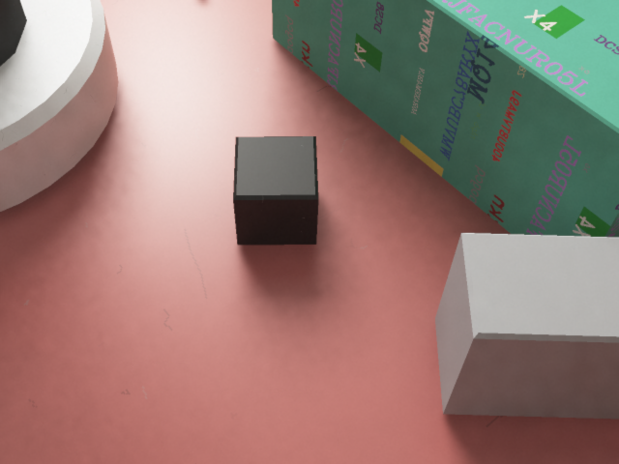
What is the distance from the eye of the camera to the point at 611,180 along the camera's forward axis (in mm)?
225

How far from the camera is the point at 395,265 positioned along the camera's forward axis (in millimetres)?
269

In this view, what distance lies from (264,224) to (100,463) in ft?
0.297

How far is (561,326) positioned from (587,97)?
68 mm

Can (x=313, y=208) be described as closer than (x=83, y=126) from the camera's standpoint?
Yes

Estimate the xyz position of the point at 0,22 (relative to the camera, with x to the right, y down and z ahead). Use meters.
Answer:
(-0.104, -0.071, 0.264)

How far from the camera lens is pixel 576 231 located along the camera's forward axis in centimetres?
24.9

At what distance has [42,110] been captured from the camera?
10.30 inches

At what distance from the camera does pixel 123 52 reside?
329 millimetres

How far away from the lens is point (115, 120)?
30.6 centimetres

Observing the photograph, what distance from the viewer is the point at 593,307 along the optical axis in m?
0.202

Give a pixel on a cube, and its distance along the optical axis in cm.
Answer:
(276, 190), 25.1 cm

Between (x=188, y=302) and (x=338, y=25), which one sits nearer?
(x=188, y=302)

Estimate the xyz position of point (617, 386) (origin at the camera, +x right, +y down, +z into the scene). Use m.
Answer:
(0.086, 0.043, 0.217)

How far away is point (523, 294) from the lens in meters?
0.203

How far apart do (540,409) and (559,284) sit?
4.7 centimetres

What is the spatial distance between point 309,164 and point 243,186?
0.023 meters
